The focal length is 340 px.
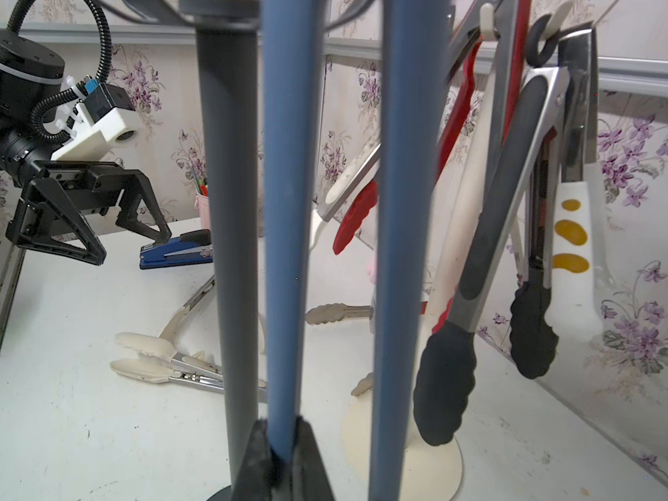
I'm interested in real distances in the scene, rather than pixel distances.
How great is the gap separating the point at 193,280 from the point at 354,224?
0.425m

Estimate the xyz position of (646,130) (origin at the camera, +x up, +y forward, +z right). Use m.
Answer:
(0.130, 0.455, 0.353)

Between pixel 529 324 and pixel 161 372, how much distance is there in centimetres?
42.7

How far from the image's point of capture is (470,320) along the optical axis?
0.745 feet

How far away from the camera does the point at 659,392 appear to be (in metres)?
0.491

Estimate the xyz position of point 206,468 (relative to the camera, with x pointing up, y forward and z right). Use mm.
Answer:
(-229, 367, -145)

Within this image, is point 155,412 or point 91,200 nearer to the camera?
point 91,200

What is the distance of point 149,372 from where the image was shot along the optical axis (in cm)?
43.8

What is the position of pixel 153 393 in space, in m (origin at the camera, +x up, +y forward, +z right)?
(-0.180, 0.427, -0.243)

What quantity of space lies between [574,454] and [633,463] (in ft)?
0.219

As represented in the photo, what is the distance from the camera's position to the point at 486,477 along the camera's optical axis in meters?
0.424

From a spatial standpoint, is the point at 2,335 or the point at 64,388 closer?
the point at 64,388

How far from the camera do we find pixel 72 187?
0.303m

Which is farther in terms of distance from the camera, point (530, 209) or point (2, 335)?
point (2, 335)

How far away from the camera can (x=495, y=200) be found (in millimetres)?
215

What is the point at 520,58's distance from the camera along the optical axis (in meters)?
0.201

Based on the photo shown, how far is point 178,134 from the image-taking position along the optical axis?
0.777m

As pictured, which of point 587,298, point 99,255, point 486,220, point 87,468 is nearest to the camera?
point 486,220

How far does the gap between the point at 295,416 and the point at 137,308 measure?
0.574 meters

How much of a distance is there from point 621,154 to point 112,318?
0.750 metres

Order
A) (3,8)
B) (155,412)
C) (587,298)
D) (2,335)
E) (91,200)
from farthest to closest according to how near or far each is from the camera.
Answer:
(3,8), (2,335), (155,412), (91,200), (587,298)

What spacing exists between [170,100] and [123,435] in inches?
25.82

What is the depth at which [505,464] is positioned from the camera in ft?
1.448
